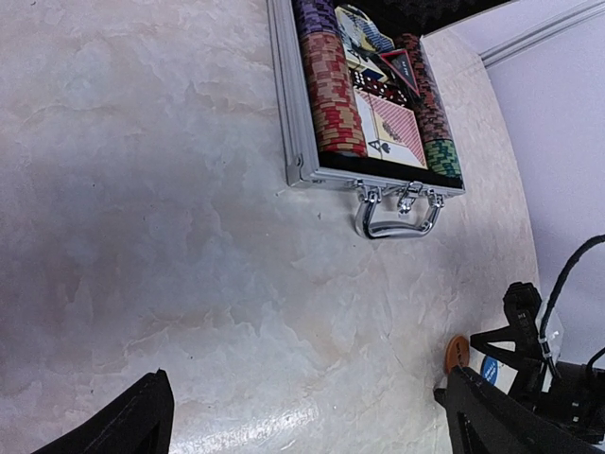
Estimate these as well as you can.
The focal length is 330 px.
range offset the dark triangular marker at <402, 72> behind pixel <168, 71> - 10 centimeters.
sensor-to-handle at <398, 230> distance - 28 centimeters.
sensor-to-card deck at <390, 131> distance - 27 centimeters.
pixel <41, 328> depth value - 13 centimeters.
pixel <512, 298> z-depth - 22 centimeters.
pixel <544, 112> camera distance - 57 centimeters.
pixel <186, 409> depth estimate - 16 centimeters.
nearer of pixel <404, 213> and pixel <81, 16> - Pixel <81, 16>.
